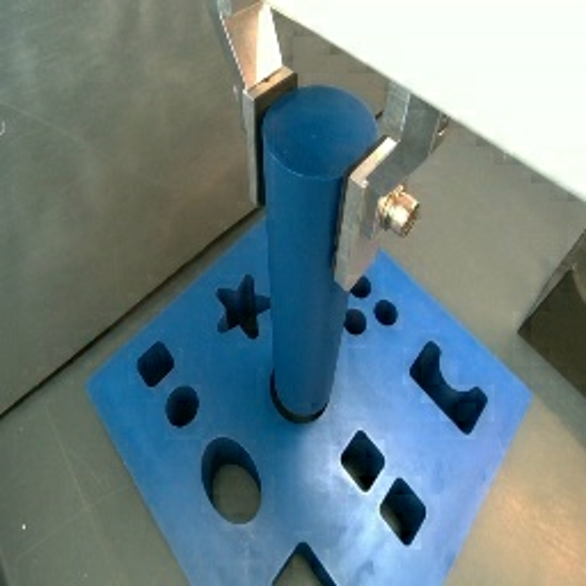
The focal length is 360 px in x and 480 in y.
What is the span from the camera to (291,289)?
0.502ft

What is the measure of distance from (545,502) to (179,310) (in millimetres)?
309

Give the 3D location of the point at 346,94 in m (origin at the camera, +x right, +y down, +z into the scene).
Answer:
(0.023, -0.058, 0.138)

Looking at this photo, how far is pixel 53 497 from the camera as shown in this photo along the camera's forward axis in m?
0.27

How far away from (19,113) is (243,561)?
0.30 metres

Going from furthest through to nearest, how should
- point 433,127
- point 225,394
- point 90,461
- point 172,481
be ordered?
point 90,461 → point 225,394 → point 172,481 → point 433,127

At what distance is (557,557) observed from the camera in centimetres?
26.3

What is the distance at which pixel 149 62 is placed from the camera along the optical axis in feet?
1.05

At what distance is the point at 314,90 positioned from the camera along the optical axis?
138 mm

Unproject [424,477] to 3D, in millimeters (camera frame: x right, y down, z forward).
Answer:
(91, 89, 234)

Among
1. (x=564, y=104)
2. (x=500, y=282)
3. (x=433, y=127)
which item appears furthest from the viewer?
(x=500, y=282)

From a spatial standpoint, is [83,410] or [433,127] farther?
[83,410]

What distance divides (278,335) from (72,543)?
20.5cm

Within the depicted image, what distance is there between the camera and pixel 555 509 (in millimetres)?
277

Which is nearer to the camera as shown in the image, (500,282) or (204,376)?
(204,376)

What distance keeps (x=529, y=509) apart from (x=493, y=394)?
81 mm

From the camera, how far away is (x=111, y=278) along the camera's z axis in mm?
319

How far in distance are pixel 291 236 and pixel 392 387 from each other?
0.16 meters

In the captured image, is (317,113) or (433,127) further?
(317,113)

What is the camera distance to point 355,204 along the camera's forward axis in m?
0.12

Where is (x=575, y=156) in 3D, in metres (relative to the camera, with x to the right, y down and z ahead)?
(0.051, -0.018, 0.063)

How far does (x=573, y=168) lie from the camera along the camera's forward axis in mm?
64

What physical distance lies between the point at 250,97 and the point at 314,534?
0.616ft
